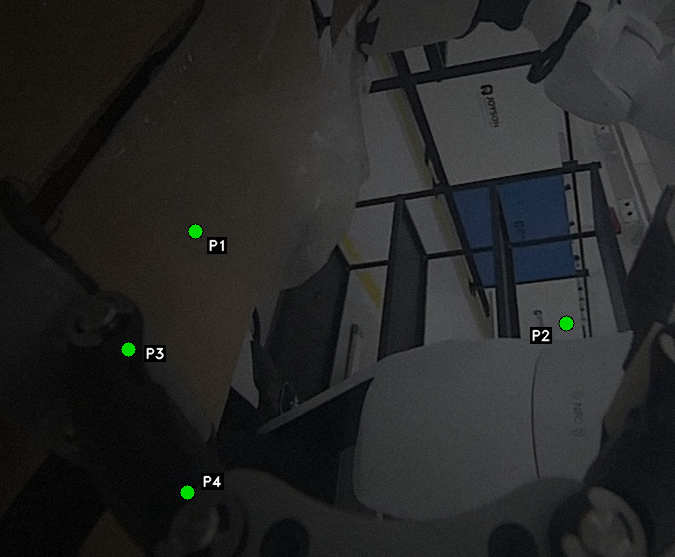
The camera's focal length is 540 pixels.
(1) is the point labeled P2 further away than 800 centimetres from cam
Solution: No.
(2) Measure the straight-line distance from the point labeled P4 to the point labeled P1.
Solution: Around 13.8 centimetres.
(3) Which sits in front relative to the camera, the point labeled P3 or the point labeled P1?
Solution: The point labeled P3.
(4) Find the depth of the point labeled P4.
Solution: Around 7.3 centimetres.
